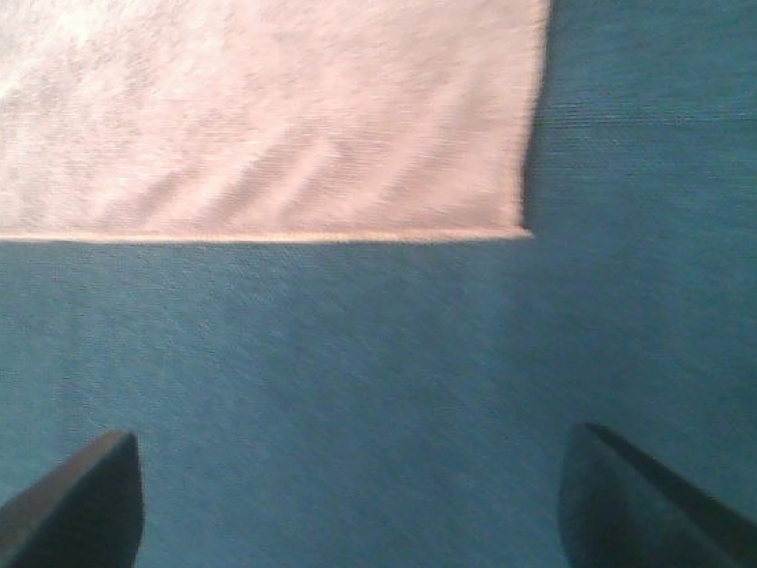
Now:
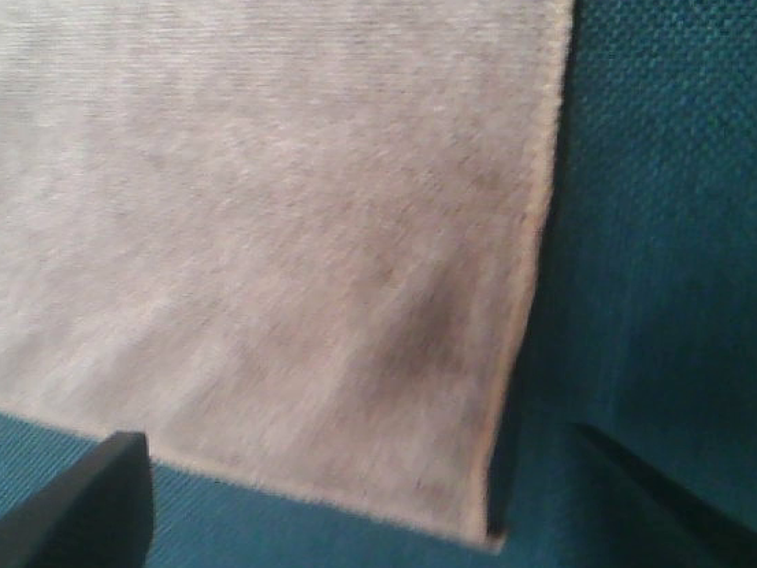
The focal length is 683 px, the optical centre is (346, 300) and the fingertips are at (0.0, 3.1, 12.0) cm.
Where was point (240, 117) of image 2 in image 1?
out of view
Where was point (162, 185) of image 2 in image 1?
[282, 51]
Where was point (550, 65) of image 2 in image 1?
out of view
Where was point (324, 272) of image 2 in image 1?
[400, 86]
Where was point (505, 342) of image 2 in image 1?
[524, 99]
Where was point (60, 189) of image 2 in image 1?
[201, 67]
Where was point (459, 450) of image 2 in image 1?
[498, 170]
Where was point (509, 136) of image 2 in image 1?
out of view
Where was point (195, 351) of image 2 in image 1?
[304, 156]
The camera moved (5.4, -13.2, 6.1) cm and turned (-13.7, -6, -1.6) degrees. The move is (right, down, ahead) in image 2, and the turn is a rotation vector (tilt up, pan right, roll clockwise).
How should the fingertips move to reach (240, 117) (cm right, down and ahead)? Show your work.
Same point in image 1: out of view, so can't triangulate
Depth ≈ 16.9 cm
Right of the camera = (x - centre x) · depth / focal length = (240 - 346) · 16.9 / 683 = -2.6 cm
Down from the camera = (y - centre y) · depth / focal length = (117 - 300) · 16.9 / 683 = -4.5 cm
Offset = (right, down, depth) - fingertips = (-2.6, -4.5, 16.9) - (0.0, 3.1, 12.0) = (-2.6, -7.6, 4.9) cm
Is that point where the fingertips would close? no
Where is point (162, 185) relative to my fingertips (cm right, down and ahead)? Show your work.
Same point in image 1: (282, 51)
Lens distortion: small
Without the rotation = (282, 51) rotated by (13.7, 6, 1.6) degrees = (361, -155)
Shift in y = -155 - 185 = -340 px
Pixels from centre = -155 - 300 = -455 px
Depth = (focal length · move down - pixels from centre · move ahead) / shift = (683 · (-13.2) - (-455) · 6.1) / (-340) = (-9015.6 - (-2775.5)) / (-340) = -6240.1 / (-340) = 18.4 cm
Right of the camera = (x - centre x) · depth / focal length = (162 - 346) · 18.4 / 683 = -5.0 cm
Down from the camera = (y - centre y) · depth / focal length = (185 - 300) · 18.4 / 683 = -3.1 cm
Offset = (right, down, depth) - fingertips = (-5.0, -3.1, 18.4) - (0.0, 3.1, 12.0) = (-5.0, -6.2, 6.4) cm
Is that point where the fingertips would close? no
